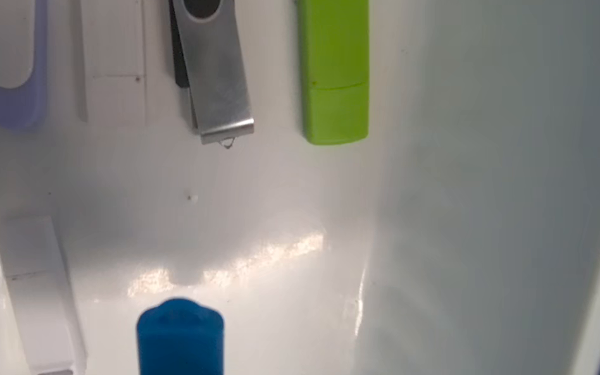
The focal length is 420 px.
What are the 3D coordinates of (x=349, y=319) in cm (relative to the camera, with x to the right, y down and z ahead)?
(1.5, 4.4, 16.7)

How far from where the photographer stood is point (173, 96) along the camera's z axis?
126mm

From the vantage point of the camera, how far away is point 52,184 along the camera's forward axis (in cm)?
12.5

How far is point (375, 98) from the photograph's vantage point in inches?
5.63

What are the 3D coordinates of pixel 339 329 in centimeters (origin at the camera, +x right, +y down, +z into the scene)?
(1.2, 4.7, 16.8)

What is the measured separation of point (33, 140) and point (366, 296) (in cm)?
12.4

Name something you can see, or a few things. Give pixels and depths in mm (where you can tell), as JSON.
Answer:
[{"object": "storage box", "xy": [510, 5]}, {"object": "blue flash drive", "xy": [181, 347], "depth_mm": 80}]

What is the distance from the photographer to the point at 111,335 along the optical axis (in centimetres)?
14.8

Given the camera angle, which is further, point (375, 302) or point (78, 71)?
point (375, 302)

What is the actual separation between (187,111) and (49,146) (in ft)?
0.15

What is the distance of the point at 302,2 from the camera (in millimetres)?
125

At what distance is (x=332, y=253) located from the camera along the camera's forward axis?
15.8cm

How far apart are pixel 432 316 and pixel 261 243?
0.06m

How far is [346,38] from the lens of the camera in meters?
0.13

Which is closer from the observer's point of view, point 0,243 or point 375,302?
point 0,243

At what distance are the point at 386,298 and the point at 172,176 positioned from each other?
0.273ft

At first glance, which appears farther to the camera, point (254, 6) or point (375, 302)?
point (375, 302)

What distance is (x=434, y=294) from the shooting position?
148 millimetres
